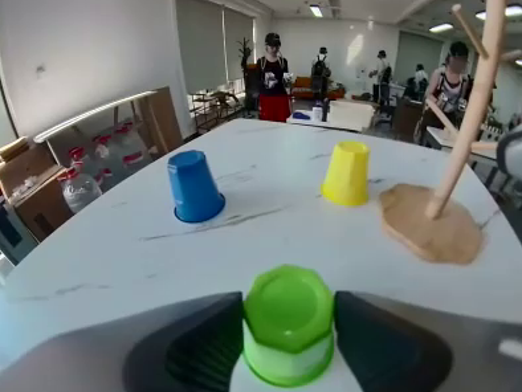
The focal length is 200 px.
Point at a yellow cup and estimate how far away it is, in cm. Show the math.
Location: (343, 186)
Endpoints: (328, 172), (366, 174)
Size in the image = sqrt((366 - 328)^2 + (174 - 172)^2) = 38 px
Physical size: about 5.3 cm
Depth = focal length * physical size / size in the image = 200 * 5.3 / 38 = 27.9 cm
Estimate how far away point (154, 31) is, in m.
1.993
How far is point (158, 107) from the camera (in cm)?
244.7
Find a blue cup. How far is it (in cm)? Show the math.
Location: (196, 197)
Endpoints: (171, 190), (215, 182)
Size in the image = sqrt((215 - 171)^2 + (190 - 182)^2) = 45 px
Physical size: about 5.7 cm
Depth = focal length * physical size / size in the image = 200 * 5.7 / 45 = 25.3 cm
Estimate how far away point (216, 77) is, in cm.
384.6
